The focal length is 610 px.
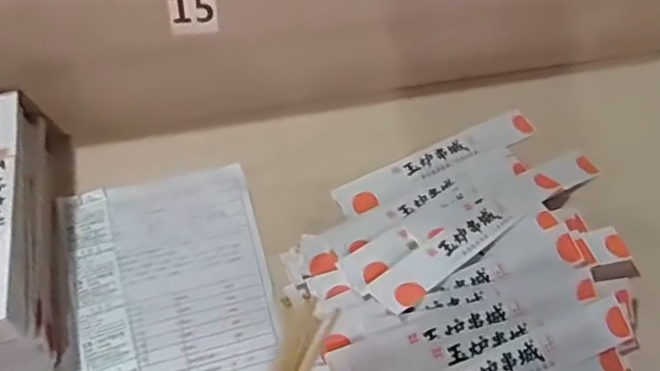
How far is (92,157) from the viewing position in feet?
2.434

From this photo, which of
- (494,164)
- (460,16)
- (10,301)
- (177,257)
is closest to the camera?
(10,301)

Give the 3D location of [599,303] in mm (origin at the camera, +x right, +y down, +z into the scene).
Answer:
(273, 119, 602)

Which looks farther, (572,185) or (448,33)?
(448,33)

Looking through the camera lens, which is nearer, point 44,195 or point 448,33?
point 44,195

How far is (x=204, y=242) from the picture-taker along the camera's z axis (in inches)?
26.14

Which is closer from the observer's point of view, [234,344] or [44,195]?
[234,344]

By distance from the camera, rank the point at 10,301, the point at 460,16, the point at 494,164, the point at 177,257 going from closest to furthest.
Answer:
the point at 10,301 < the point at 177,257 < the point at 494,164 < the point at 460,16

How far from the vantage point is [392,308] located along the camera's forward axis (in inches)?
22.47

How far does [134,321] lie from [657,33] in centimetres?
77.7

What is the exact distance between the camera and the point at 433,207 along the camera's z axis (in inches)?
26.57

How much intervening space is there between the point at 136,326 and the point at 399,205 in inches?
11.84

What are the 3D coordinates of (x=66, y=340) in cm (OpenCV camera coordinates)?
(-25.0, 14.9, 59.4)

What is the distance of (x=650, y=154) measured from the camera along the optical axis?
2.541ft

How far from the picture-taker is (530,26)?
85.8 centimetres

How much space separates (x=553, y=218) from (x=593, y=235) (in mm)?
47

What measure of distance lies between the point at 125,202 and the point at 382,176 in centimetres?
29.4

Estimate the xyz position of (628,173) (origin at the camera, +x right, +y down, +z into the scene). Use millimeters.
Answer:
(393, -16, 788)

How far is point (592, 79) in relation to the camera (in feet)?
2.622

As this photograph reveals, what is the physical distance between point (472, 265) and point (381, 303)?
106mm

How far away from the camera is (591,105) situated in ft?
2.639

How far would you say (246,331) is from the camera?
60.5cm

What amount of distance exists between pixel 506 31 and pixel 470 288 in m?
0.437
